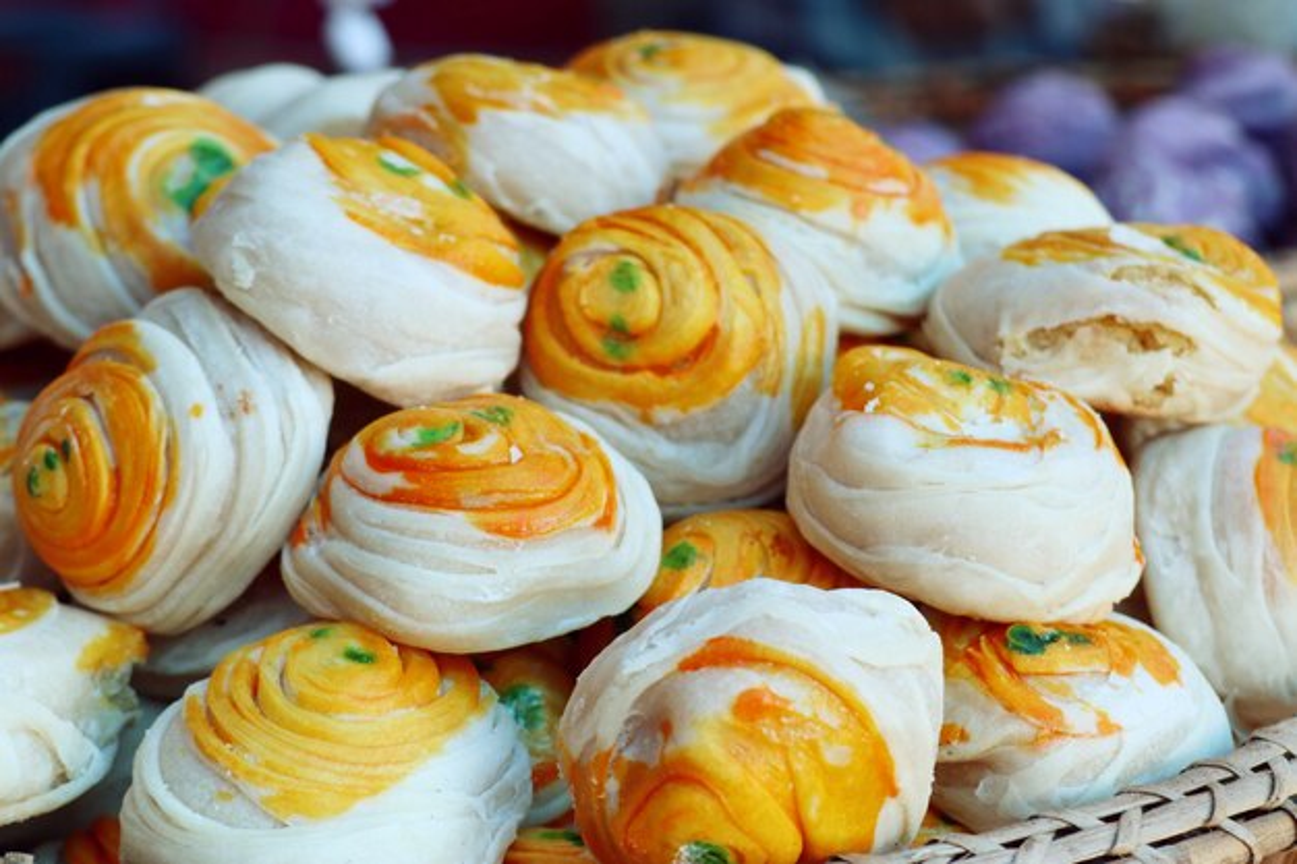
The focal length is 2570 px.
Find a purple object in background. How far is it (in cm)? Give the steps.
Location: (1192, 170)
Edge pixels: (1111, 150), (1283, 197)
Size in pixels = √((1283 - 1111)² + (197 - 150)²) = 178 px
True size ≈ 6.9 cm
Depth = focal length · true size / size in pixels = 2570 · 6.9 / 178 = 99.6 cm
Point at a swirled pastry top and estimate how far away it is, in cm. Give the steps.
Location: (697, 88)
Edge pixels: (572, 63), (821, 100)
Size in pixels = √((821 - 572)² + (100 - 63)²) = 252 px
True size ≈ 6.3 cm
Depth = focal length · true size / size in pixels = 2570 · 6.3 / 252 = 64.2 cm
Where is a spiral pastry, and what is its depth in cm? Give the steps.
Location: (473, 529)
Edge pixels: (291, 537), (659, 516)
Size in pixels = √((659 - 291)² + (537 - 516)²) = 369 px
True size ≈ 7.3 cm
Depth = focal length · true size / size in pixels = 2570 · 7.3 / 369 = 50.8 cm
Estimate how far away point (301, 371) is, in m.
0.542
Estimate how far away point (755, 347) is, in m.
0.557
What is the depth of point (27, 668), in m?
0.514
